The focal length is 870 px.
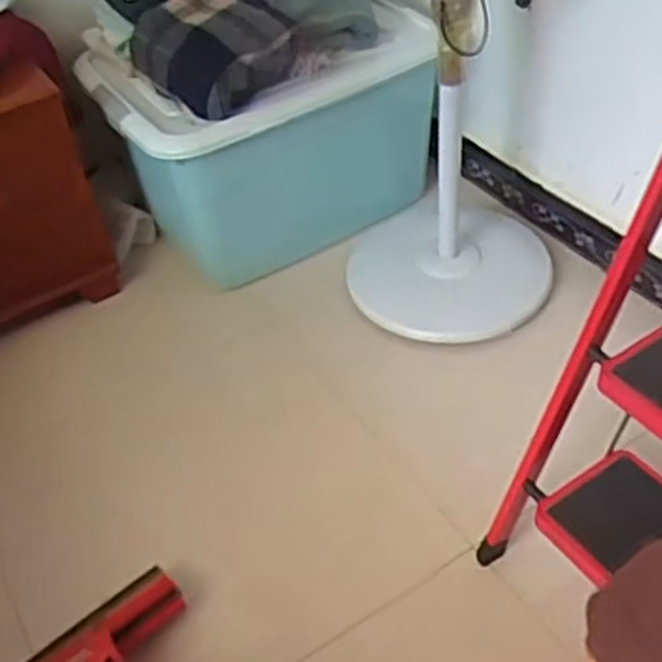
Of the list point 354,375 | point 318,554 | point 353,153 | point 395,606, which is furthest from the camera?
point 353,153

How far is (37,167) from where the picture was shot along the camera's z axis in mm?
1512

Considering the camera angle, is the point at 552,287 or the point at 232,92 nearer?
the point at 232,92

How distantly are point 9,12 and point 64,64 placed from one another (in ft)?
0.568

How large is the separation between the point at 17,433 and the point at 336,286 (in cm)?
63.6

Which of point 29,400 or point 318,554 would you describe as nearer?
point 318,554

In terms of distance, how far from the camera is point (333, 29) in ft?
5.181

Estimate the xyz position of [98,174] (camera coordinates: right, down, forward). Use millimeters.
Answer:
(-466, -313, 1731)

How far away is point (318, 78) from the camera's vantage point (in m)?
1.530

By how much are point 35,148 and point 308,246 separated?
28.83 inches

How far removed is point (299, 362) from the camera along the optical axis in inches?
62.36

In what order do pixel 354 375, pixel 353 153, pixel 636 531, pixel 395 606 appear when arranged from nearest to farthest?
pixel 636 531, pixel 395 606, pixel 354 375, pixel 353 153

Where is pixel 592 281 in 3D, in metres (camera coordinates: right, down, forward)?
(0.478, -0.091, 1.595)

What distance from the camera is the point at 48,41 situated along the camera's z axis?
5.284 feet

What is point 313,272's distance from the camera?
1678mm

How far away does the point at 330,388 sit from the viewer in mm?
1549

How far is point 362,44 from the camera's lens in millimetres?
1602

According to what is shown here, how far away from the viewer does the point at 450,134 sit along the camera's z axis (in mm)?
1490

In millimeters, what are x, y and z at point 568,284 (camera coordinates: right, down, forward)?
(434, -86, 1600)

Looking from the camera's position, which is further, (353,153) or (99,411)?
(353,153)

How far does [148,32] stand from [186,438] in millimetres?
707

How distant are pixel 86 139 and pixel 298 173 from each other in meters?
0.420

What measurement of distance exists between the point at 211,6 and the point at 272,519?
86.8cm
